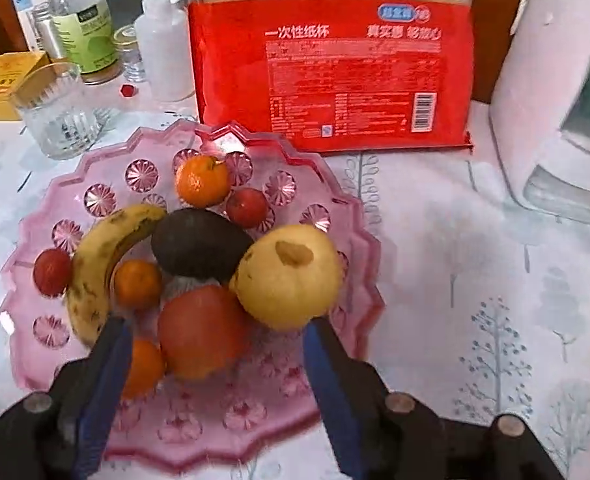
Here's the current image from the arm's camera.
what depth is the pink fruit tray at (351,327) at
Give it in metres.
0.252 m

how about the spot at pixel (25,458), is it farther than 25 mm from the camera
yes

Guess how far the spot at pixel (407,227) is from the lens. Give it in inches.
14.5 in

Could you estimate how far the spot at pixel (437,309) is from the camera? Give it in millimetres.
330 mm

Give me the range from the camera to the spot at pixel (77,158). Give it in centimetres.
38.8 cm

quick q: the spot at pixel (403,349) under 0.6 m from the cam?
yes

